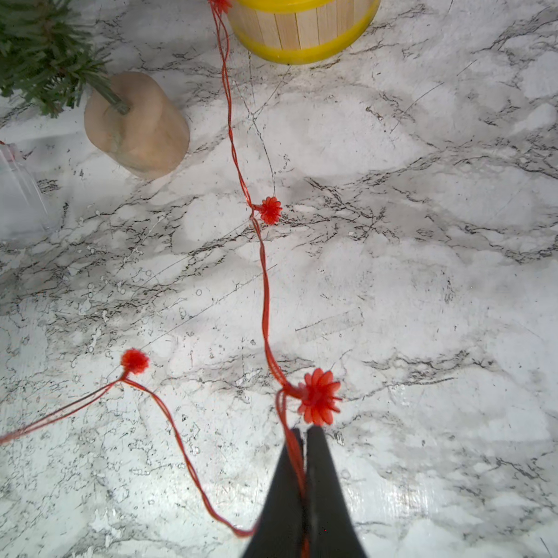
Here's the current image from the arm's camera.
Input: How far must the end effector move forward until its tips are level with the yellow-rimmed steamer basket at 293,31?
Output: I'd say 27.2 centimeters.
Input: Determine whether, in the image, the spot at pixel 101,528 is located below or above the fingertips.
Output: In the image, the spot at pixel 101,528 is below the fingertips.
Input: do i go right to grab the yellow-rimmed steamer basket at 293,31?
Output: No.
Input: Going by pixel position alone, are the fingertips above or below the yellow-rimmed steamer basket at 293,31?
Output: The fingertips appear below the yellow-rimmed steamer basket at 293,31 in the image.
